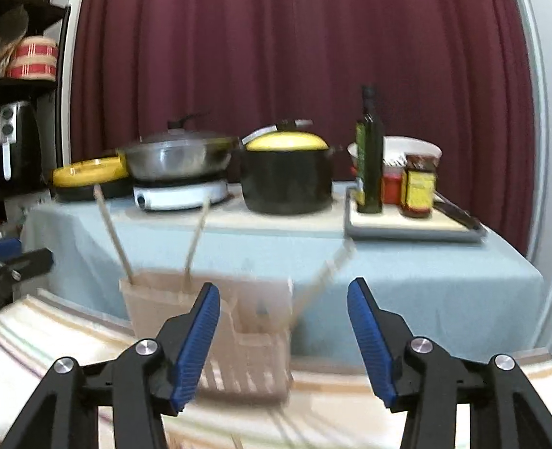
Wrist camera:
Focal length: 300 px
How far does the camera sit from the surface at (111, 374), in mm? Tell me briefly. The surface at (111, 374) has a depth from the camera of 70 mm.
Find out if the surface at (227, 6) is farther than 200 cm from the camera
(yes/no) no
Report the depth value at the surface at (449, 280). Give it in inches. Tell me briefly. In camera coordinates, the surface at (449, 280) has a depth of 16 in.
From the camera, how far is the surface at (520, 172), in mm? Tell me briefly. From the lens, the surface at (520, 172) is about 629 mm away.
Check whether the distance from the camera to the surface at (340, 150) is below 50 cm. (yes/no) no
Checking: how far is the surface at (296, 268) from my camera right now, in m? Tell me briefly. In this image, the depth of the surface at (296, 268) is roughly 0.49 m.
